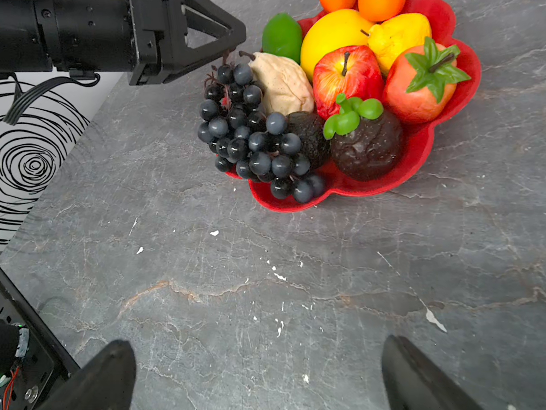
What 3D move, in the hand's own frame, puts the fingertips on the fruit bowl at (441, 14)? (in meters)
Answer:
0.173 meters right, 0.091 meters up and 0.246 meters forward
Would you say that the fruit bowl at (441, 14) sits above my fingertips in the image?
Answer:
Yes
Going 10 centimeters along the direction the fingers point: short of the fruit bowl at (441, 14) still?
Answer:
Yes
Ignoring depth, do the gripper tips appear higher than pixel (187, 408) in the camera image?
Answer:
Yes
